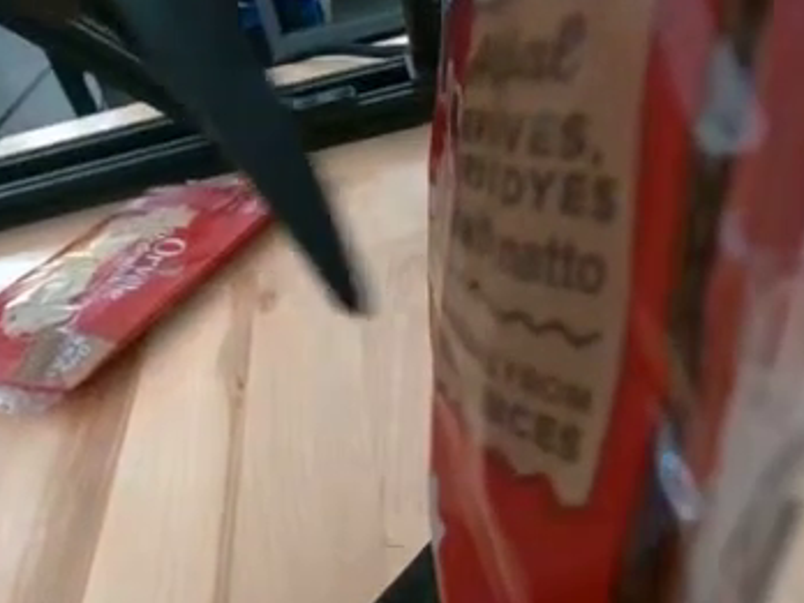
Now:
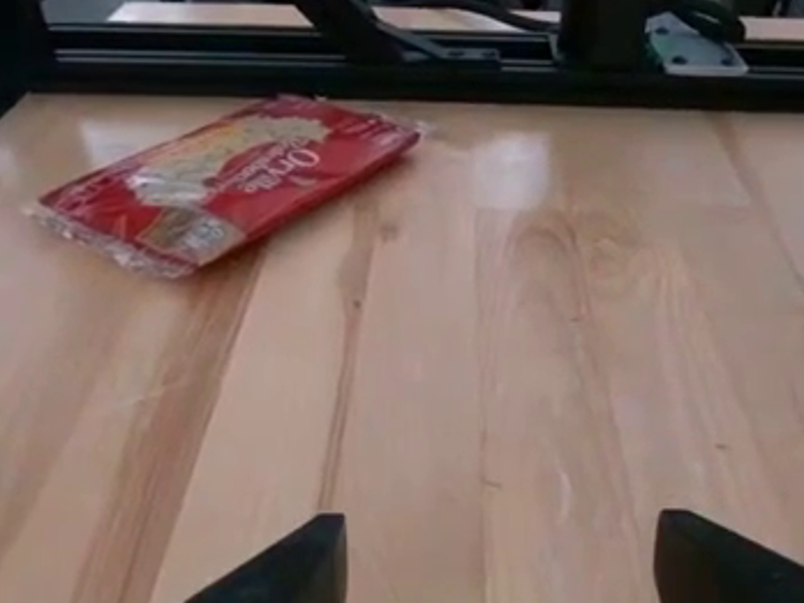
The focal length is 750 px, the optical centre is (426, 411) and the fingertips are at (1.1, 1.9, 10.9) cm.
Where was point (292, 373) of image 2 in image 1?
[177, 476]
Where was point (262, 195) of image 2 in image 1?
[129, 298]
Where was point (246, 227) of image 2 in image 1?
[114, 336]
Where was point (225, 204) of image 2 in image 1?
[92, 317]
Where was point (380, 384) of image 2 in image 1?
[268, 464]
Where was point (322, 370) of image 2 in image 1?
[208, 465]
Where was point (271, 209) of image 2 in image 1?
[139, 310]
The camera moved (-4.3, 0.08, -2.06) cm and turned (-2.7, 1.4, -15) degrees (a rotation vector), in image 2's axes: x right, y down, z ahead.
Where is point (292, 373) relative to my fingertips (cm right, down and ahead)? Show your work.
In image 1: (177, 476)
Lens distortion: small
Without the rotation = (177, 476) rotated by (2.7, -1.4, 15) degrees = (153, 372)
Disparity in x = 153 - 292 = -139 px
Pixels from centre = 153 - 426 = -273 px
Depth = (focal length * move right - pixels from centre * move ahead) / disparity = (750 * (-4.3) - (-273) * (-2.06)) / (-139) = (-3225 - 562.38) / (-139) = -3787.38 / (-139) = 27.2 cm
Right of the camera = (x - centre x) * depth / focal length = (292 - 426) * 27.2 / 750 = -4.9 cm
Down from the camera = (y - centre y) * depth / focal length = (373 - 411) * 27.2 / 750 = -1.4 cm
From the fingertips = (right, down, depth) - fingertips = (-4.9, -1.4, 27.2) - (1.1, 1.9, 10.9) = (-6.0, -3.3, 16.3) cm
If I closed now, would that point be between the fingertips? no
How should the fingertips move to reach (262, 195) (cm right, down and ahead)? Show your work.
In image 1: (129, 298)
Lens distortion: small
Without the rotation = (129, 298) rotated by (2.7, -1.4, 15) degrees = (149, 183)
Disparity in x = 149 - 262 = -113 px
Pixels from centre = 149 - 426 = -277 px
Depth = (focal length * move right - pixels from centre * move ahead) / disparity = (750 * (-4.3) - (-277) * (-2.06)) / (-113) = (-3225 - 570.62) / (-113) = -3795.62 / (-113) = 33.6 cm
Right of the camera = (x - centre x) * depth / focal length = (262 - 426) * 33.6 / 750 = -7.3 cm
Down from the camera = (y - centre y) * depth / focal length = (195 - 411) * 33.6 / 750 = -9.7 cm
From the fingertips = (right, down, depth) - fingertips = (-7.3, -9.7, 33.6) - (1.1, 1.9, 10.9) = (-8.4, -11.6, 22.7) cm
If I closed now, would that point be between the fingertips? no
